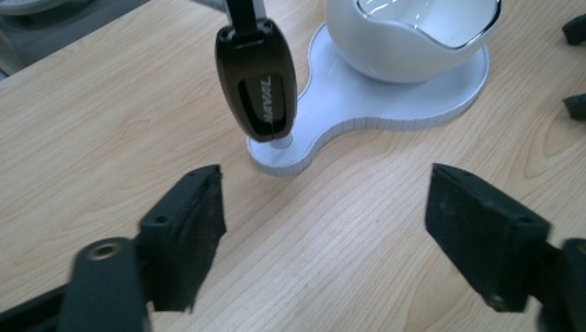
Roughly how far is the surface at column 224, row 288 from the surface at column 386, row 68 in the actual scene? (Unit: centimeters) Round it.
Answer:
20cm
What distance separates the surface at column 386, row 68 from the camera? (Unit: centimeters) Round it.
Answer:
23cm
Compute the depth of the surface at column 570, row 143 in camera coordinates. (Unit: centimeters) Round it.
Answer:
24cm
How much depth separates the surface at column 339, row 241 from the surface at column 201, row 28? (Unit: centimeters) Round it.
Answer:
14cm
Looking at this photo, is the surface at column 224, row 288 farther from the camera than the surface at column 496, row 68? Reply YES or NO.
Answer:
NO
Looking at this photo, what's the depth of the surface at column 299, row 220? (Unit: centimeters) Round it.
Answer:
23cm
